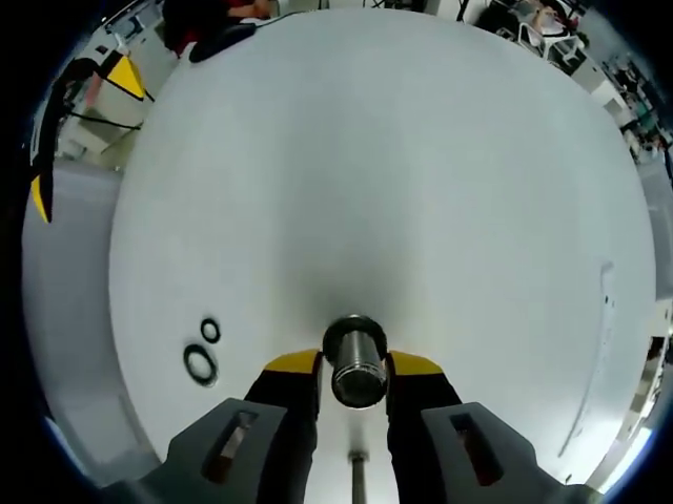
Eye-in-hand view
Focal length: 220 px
Camera-to-spot at pixel <433, 245> range?
A. 0.197 meters B. 0.138 meters
B
Give me the direct distance from the spot at pixel <386, 180> to the spot at pixel <328, 313>.
A. 0.029 meters B. 0.043 meters C. 0.064 meters D. 0.096 meters
D
Tell me how far into the scene the spot at pixel <386, 180> sits, measured from the camera.
A. 0.222 meters B. 0.060 meters C. 0.144 meters D. 0.093 meters
C
Where along the depth axis is the spot at pixel <328, 313>, counting from the camera?
A. 0.096 meters B. 0.136 meters C. 0.193 meters
B
If I'm looking through this camera, how far away is the spot at pixel <487, 218>?
A. 0.139 meters B. 0.241 meters
A
I'd like the distance from the camera to the spot at pixel <280, 338>.
A. 0.069 meters B. 0.263 meters C. 0.135 meters
C
How far does the camera sit from the spot at pixel <464, 338>?
A. 0.228 meters B. 0.130 meters C. 0.075 meters
B
